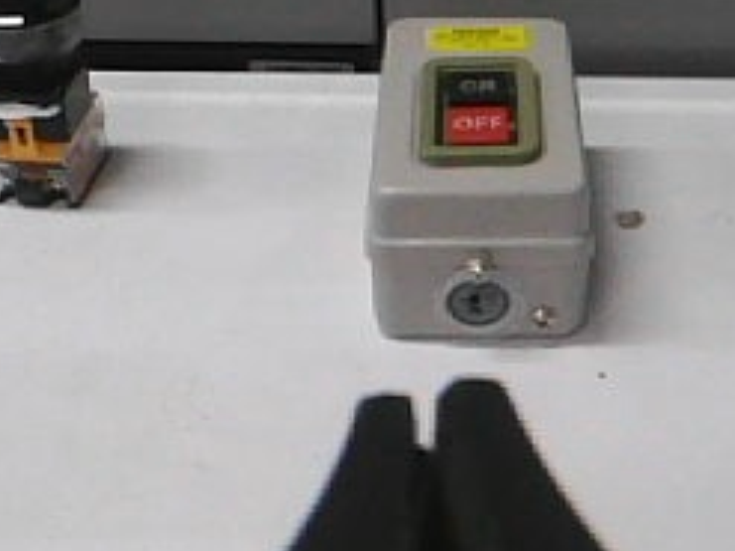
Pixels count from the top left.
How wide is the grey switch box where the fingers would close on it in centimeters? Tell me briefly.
About 5.5 cm, judging by the image.
